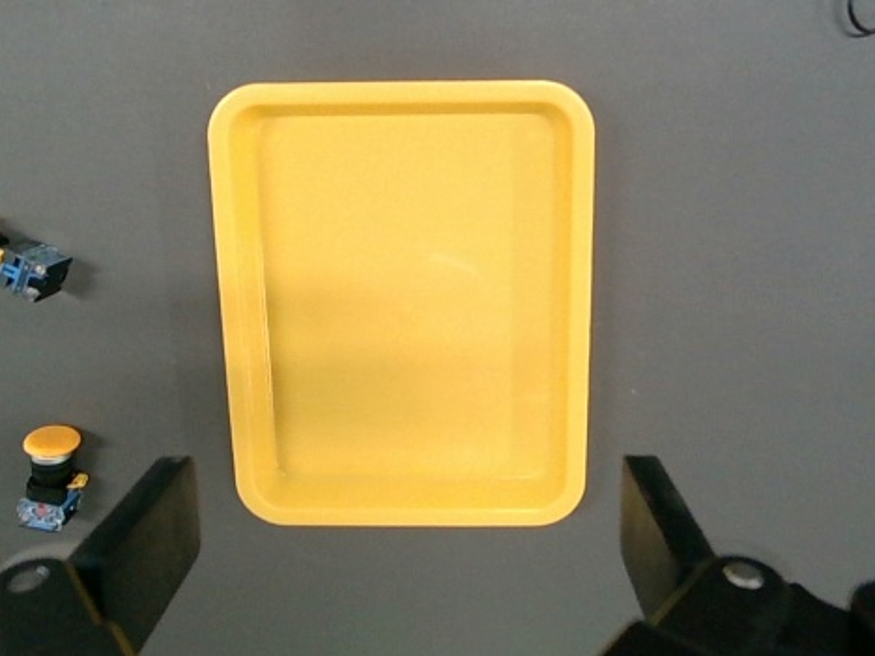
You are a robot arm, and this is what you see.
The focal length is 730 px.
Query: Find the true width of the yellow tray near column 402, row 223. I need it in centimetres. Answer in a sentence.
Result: To fit around the yellow tray near column 402, row 223, the fingers should spread 26.3 centimetres.
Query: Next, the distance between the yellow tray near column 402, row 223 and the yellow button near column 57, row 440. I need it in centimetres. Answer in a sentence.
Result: Measured point to point, the yellow tray near column 402, row 223 and the yellow button near column 57, row 440 are 32.1 centimetres apart.
